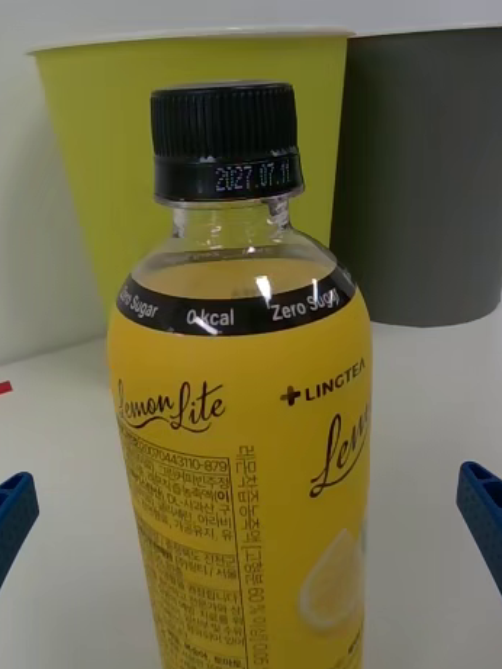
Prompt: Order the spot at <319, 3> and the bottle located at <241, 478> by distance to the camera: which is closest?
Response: bottle located at <241, 478>

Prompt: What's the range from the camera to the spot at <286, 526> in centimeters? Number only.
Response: 12.5

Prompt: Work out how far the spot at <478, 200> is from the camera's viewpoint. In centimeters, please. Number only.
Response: 43.8

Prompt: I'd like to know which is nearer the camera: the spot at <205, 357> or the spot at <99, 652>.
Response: spot at <205, 357>

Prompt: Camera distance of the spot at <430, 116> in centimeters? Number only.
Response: 40.5

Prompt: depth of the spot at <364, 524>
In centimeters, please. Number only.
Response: 15.1

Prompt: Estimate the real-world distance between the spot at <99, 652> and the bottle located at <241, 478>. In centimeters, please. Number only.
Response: 16.4

